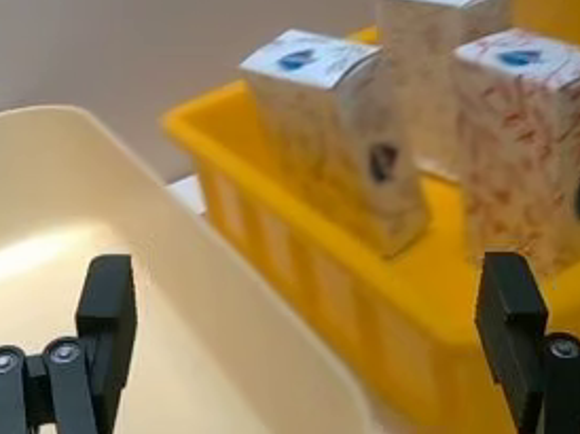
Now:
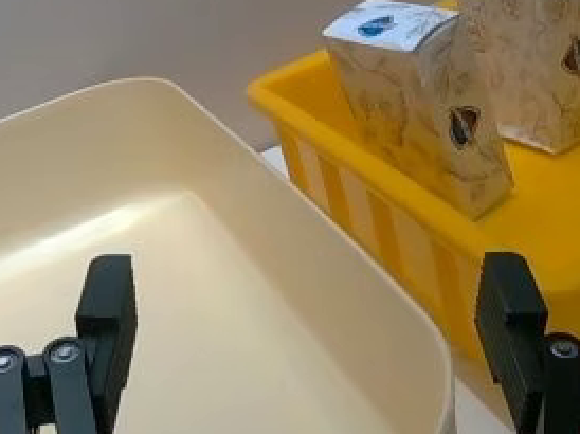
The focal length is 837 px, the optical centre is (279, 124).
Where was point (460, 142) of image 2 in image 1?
[379, 179]
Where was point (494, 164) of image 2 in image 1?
[412, 200]
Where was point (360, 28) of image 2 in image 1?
[280, 62]
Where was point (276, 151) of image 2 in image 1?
[189, 185]
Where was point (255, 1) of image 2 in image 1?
[173, 28]
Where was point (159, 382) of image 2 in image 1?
hidden
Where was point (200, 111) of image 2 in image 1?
[114, 143]
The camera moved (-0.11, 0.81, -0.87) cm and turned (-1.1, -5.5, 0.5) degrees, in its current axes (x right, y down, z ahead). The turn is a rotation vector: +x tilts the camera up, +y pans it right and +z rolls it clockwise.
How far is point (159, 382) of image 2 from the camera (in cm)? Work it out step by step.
Match in image 1: hidden, so can't triangulate
Estimated depth ≈ 35.0 cm
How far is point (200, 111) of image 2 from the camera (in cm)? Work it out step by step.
Match in image 1: (114, 143)
Lens distortion: small
With the camera's turn undone = (114, 143) rotated by (1.1, 5.5, -0.5) degrees = (196, 128)
Shift in y = 128 - 111 = 17 px
Pixels from centre = 128 - 124 = 4 px
Depth = (focal length · move down - pixels from centre · move ahead) / shift = (837 · 0.81 - 4 · (-0.87)) / 17 = (677.97 - (-3.48)) / 17 = 681.45 / 17 = 40.1 cm
